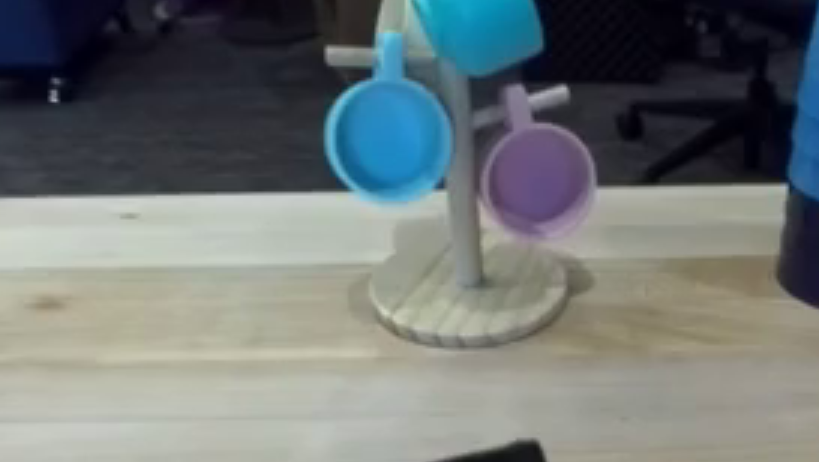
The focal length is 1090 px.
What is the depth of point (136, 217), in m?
0.644
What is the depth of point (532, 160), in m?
0.527
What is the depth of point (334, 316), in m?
0.552
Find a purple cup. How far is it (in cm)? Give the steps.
Position in the image: (541, 172)
Edge pixels: (490, 153), (594, 180)
Span in the image = sqrt((594 - 490)^2 + (180 - 153)^2) = 107 px
True span ≈ 5.4 cm
Distance from the camera = focal length * true span / span in the image = 1090 * 5.4 / 107 = 55.0 cm
